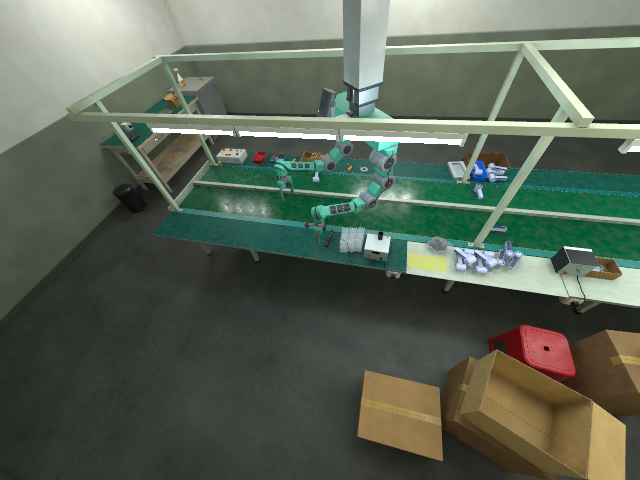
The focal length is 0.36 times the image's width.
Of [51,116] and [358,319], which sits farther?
[51,116]

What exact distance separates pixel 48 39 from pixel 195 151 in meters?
1.89

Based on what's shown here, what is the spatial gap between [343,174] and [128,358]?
2746 millimetres

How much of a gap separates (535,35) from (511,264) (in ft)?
12.03

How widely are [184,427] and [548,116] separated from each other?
246.20 inches

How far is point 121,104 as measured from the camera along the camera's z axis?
356.1 cm

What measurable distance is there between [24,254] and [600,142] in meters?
7.66

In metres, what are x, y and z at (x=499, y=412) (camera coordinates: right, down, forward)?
(1.082, 1.040, 1.505)

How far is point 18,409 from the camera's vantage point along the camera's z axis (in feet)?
7.16

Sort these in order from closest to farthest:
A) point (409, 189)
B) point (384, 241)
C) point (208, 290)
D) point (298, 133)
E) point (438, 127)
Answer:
1. point (438, 127)
2. point (298, 133)
3. point (384, 241)
4. point (409, 189)
5. point (208, 290)

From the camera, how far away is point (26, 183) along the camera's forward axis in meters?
2.71

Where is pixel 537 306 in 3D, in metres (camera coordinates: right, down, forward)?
(2.020, 0.618, 2.318)

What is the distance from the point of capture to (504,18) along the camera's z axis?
129.77 inches

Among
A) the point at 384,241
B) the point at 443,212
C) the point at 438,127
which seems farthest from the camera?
the point at 443,212

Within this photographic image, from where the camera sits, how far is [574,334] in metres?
2.15

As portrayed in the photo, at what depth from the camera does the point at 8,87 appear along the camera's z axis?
2.50m

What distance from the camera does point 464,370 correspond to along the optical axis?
1.69 metres

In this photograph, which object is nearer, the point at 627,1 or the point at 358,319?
the point at 358,319

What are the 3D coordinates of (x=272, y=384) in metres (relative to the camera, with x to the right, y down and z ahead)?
(-0.403, 1.227, 2.120)

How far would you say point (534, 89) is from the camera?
3.80 metres

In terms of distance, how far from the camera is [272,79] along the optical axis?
4575 mm

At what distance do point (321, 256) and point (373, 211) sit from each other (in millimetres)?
656

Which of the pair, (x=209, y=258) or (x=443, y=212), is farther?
(x=209, y=258)
